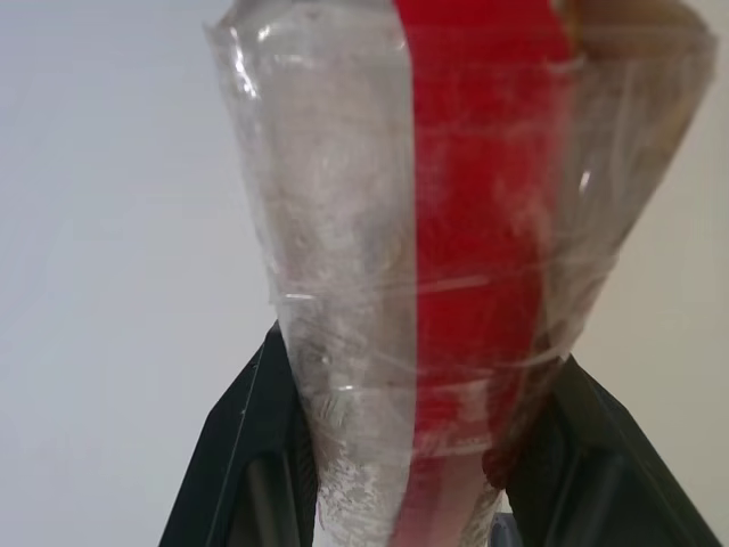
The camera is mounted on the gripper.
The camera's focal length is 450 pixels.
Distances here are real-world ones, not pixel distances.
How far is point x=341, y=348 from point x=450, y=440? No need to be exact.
2 centimeters

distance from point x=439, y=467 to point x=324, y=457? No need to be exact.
2 centimeters

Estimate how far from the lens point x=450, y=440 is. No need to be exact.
6 centimeters

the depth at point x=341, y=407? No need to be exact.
6 centimeters

